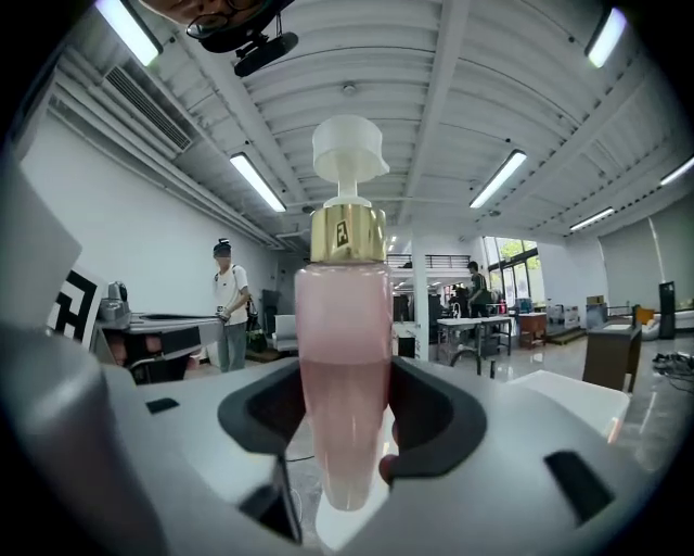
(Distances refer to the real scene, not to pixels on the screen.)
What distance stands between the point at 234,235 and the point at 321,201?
2037 millimetres

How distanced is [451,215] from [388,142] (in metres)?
2.273

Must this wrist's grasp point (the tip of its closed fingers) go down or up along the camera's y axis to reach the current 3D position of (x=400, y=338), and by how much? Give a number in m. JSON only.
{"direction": "down", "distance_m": 0.907}

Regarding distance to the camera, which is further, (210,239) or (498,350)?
(498,350)

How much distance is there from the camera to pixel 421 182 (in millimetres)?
2228

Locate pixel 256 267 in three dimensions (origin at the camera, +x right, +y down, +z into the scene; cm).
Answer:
(-234.8, -28.4, 370.0)

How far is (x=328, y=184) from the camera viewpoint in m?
2.338

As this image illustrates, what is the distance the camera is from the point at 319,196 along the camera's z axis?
8.646 ft

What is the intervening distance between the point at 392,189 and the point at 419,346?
2613 millimetres

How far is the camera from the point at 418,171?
5.844 ft

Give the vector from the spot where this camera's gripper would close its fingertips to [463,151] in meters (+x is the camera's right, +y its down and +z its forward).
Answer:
(1.414, -1.660, 1.397)

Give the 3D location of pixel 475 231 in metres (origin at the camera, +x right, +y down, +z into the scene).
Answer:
(2.869, -1.098, 3.188)

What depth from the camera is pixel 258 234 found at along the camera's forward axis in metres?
3.158

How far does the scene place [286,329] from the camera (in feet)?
9.377

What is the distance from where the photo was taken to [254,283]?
362.5 cm

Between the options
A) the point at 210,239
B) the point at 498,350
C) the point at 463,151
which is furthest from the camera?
the point at 498,350

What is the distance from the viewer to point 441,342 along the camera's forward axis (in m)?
3.142

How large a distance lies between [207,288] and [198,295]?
0.216 metres

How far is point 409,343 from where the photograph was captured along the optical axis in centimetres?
249.9

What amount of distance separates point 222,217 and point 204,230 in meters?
0.395

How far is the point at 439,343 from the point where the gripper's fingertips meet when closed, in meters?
3.651

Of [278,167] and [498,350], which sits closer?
[278,167]

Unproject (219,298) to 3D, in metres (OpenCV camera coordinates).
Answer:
(-1.408, 0.201, 1.463)

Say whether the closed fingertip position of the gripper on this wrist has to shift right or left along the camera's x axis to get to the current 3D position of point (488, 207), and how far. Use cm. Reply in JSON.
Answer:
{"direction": "right", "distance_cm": 275.3}

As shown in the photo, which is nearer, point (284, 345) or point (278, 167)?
point (278, 167)

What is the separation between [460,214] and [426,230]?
0.824 meters

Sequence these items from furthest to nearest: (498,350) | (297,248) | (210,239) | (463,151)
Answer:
(297,248) > (498,350) > (210,239) > (463,151)
